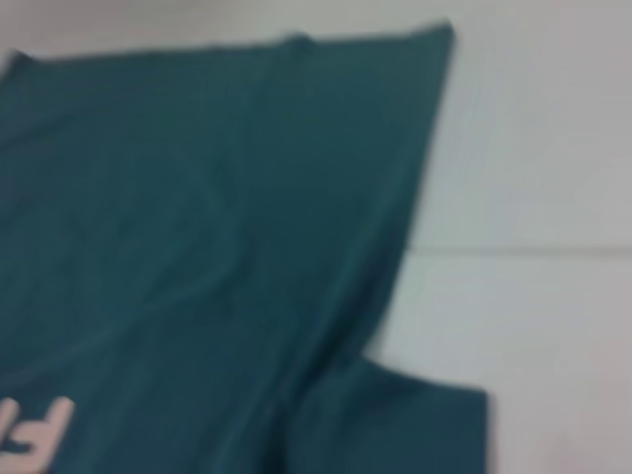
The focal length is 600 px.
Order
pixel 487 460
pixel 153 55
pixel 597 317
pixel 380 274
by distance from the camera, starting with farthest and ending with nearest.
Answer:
pixel 153 55 → pixel 380 274 → pixel 597 317 → pixel 487 460

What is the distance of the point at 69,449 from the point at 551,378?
261 mm

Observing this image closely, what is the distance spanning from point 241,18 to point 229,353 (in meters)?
0.555

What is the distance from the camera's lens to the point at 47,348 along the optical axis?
39.2cm

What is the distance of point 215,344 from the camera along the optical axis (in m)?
0.368

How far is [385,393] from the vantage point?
12.70 inches

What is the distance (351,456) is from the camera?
0.982 feet

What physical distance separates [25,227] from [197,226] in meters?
0.154

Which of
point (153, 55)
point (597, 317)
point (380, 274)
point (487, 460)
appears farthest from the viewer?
point (153, 55)

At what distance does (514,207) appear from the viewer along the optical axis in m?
0.419

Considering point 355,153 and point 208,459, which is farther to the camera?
point 355,153

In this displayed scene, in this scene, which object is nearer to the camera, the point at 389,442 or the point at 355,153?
the point at 389,442

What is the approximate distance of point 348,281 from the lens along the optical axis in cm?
39.0

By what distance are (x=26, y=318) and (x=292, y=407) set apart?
0.703ft

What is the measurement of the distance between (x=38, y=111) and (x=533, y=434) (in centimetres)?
60.5

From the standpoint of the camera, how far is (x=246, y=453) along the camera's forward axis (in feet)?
1.004

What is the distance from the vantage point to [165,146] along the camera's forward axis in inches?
22.18

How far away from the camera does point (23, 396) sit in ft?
1.198

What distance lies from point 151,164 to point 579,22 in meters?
0.436

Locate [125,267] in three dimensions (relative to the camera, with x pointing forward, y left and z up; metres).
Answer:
(0.440, 0.143, -0.021)

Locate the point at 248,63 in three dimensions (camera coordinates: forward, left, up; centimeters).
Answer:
(67.0, 8.2, 19.5)

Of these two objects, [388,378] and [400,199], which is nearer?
[388,378]

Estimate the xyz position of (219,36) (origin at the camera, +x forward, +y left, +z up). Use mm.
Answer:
(749, 127, 252)
